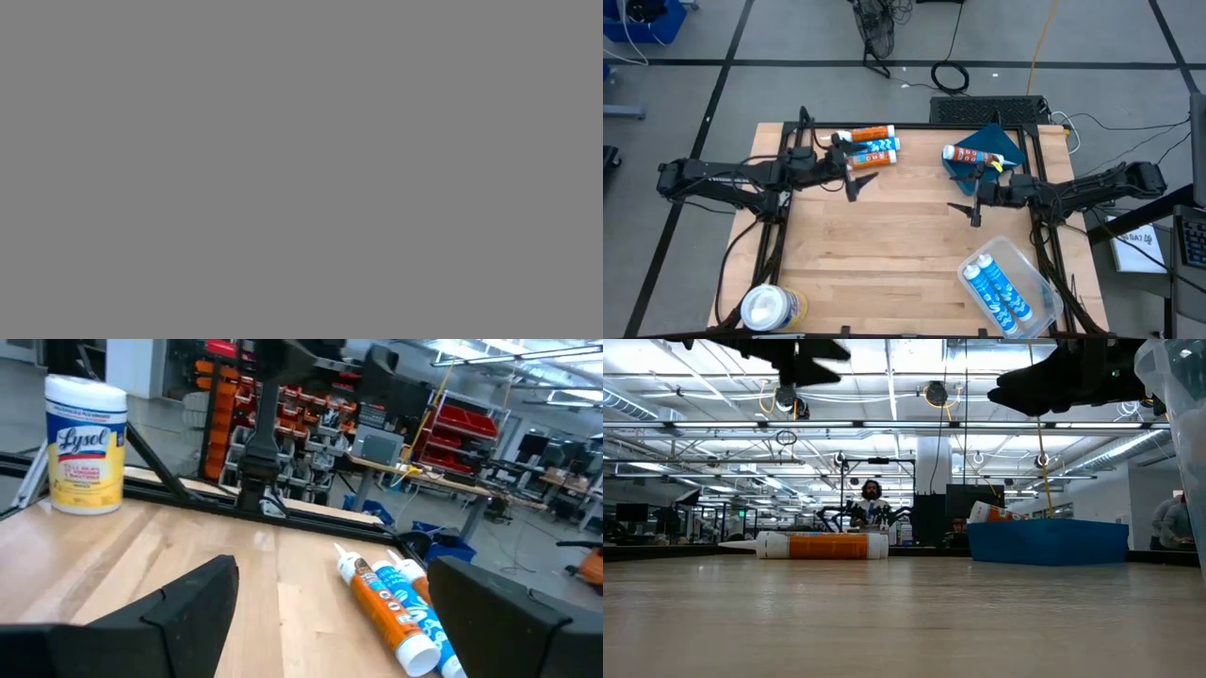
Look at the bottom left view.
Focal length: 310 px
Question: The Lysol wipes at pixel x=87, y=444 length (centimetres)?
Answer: 22 cm.

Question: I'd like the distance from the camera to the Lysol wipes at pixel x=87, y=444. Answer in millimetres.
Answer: 471 mm.

